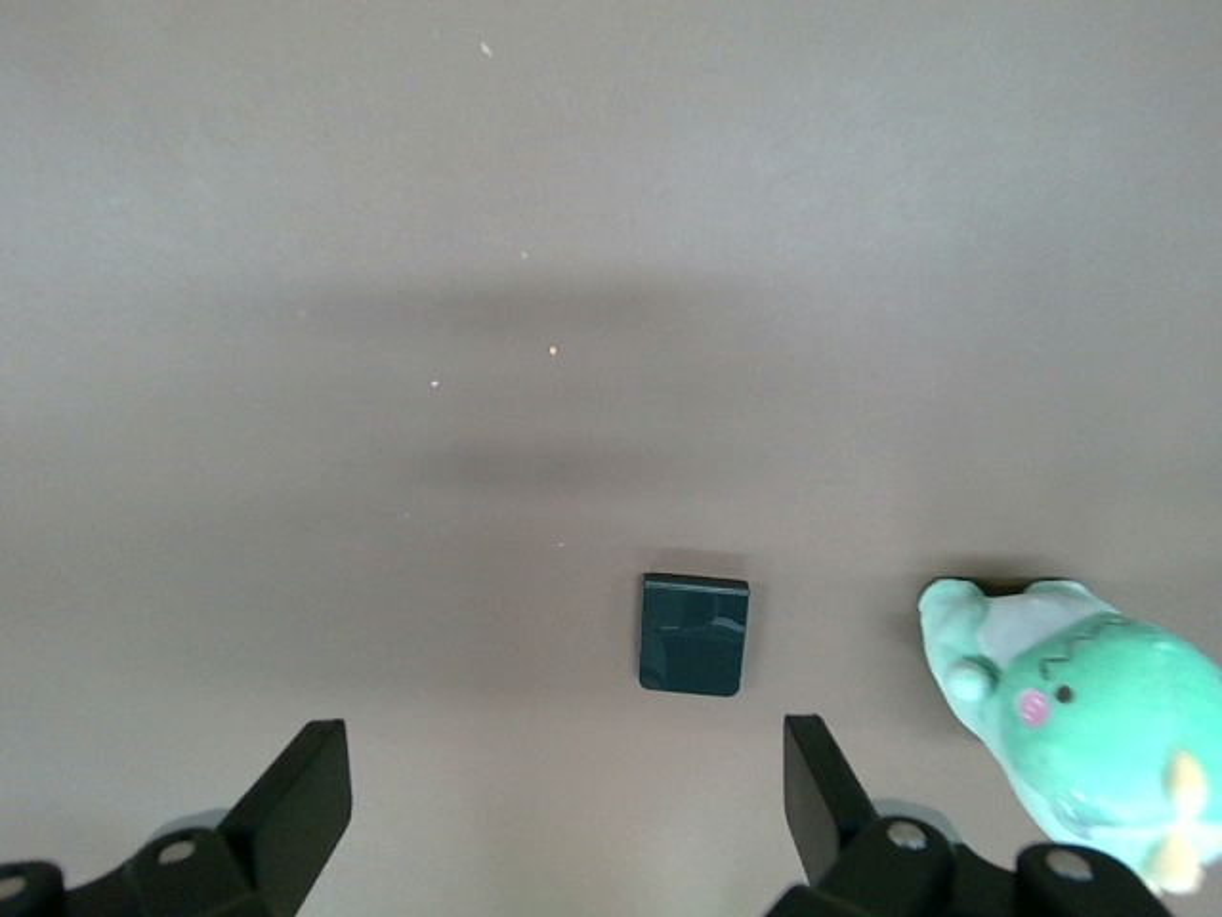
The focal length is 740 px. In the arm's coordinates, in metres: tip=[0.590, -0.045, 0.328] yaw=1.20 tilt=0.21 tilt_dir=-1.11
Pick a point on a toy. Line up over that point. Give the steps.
Toy: at (1096, 707)
Spot straight below the gripper: (665, 418)
Error right in the picture ≈ 0.203 m
Error up in the picture ≈ -0.094 m
Picture right, in the arm's axes = (cos(yaw), sin(yaw)) = (cos(1.20), sin(1.20)) = (0.362, 0.932)
Picture up, in the arm's axes = (-sin(yaw), cos(yaw)) = (-0.932, 0.362)
Move = error right × picture right + error up × picture up = 0.203 × (0.362, 0.932) + (-0.094) × (-0.932, 0.362) = (0.161, 0.155) m
Goal = tip + move = (0.590, -0.045) + (0.161, 0.155) = (0.751, 0.110) m
Length of the move = √(0.161² + 0.155²) = 0.223 m
Lined up before moving (within 0.02 m)? 0.223 ≥ 0.02, so no
